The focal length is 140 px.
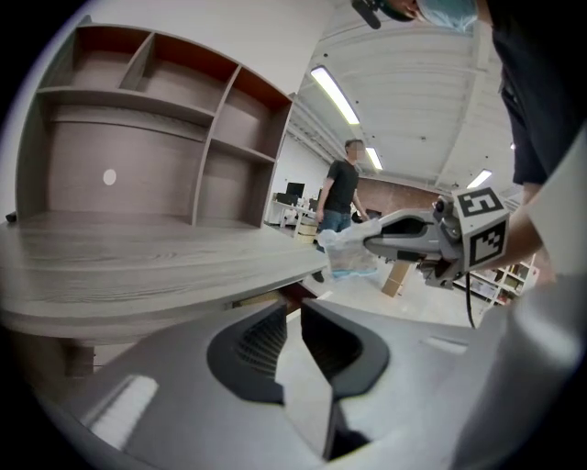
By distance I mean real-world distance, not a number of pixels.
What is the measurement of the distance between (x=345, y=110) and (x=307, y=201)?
6.463 feet

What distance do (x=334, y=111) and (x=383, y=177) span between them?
3237 millimetres

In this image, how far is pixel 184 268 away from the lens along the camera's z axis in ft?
0.58

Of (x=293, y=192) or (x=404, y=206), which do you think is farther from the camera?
(x=404, y=206)

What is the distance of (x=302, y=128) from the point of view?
312.2cm

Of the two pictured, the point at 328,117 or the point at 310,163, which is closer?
the point at 328,117

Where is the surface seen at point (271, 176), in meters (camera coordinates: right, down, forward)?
(-0.094, -0.224, 0.512)

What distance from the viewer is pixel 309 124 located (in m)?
2.64

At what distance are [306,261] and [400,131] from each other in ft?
11.41

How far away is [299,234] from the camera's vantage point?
124.72 inches

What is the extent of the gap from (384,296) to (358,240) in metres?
2.05

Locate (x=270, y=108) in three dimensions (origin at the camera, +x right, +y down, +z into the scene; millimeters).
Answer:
(-118, -572, 496)

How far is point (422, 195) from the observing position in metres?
3.56

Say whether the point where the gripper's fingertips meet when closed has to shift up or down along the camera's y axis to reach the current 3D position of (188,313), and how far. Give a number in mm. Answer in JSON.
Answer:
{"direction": "down", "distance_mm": 41}

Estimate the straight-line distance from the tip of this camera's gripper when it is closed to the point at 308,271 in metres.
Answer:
0.19

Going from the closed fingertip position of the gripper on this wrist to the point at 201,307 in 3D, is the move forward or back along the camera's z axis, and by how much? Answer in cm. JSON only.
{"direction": "forward", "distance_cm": 2.6}

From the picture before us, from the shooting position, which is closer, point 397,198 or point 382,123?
point 382,123

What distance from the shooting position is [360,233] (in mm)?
190

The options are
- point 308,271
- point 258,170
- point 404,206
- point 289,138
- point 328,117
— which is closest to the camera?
point 308,271

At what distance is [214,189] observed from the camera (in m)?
0.48

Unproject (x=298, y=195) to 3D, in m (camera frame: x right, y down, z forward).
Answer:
(0.064, -0.941, 3.257)

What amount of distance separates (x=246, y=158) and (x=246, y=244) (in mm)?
378

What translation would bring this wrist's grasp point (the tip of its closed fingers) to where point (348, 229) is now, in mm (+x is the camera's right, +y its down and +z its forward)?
(73, -60, 92)

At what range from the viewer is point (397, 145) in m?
2.53

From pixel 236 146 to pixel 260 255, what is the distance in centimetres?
35.2

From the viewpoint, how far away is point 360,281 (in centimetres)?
194.3

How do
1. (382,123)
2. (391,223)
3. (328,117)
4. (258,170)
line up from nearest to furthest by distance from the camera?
(391,223) < (258,170) < (382,123) < (328,117)
